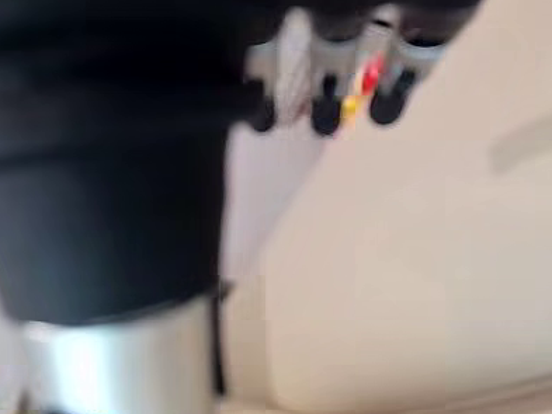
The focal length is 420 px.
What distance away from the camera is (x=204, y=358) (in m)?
0.07

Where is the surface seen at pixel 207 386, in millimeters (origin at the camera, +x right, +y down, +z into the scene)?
(-11, 30, 68)

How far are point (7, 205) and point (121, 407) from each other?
0.104 ft

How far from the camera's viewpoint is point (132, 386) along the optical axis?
0.192ft

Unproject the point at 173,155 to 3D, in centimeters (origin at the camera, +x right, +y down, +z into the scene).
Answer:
(-1.4, -0.7, 5.5)

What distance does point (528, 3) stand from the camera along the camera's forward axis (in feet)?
0.58

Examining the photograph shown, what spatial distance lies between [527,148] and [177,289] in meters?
0.16

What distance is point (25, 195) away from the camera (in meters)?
0.05

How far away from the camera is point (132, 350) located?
58mm

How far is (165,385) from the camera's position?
6.1 cm

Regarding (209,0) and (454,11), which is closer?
(209,0)

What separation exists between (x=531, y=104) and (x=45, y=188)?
0.17 m

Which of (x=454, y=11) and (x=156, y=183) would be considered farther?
(x=454, y=11)

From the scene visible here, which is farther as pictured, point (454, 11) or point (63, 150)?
point (454, 11)

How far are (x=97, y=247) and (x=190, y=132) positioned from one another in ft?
0.06

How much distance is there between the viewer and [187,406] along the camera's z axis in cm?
6.3

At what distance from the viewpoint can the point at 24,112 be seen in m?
0.05

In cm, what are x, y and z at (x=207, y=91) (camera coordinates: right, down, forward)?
(-0.9, -1.4, 5.3)

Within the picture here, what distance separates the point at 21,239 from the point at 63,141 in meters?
0.01

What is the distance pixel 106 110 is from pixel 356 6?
0.05m

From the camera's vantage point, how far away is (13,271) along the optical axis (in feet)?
0.18
